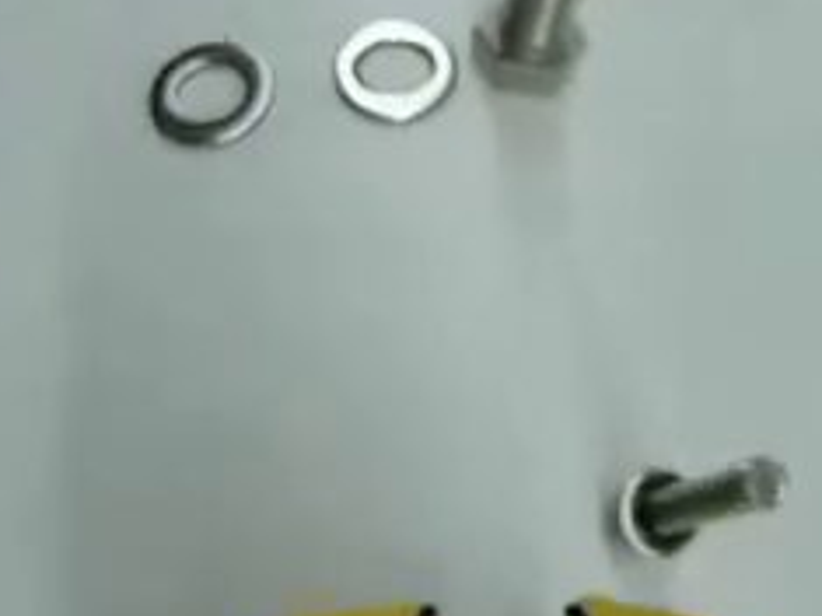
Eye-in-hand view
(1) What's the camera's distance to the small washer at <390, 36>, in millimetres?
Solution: 213 mm.
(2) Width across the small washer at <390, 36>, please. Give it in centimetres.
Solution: 3.3 cm.
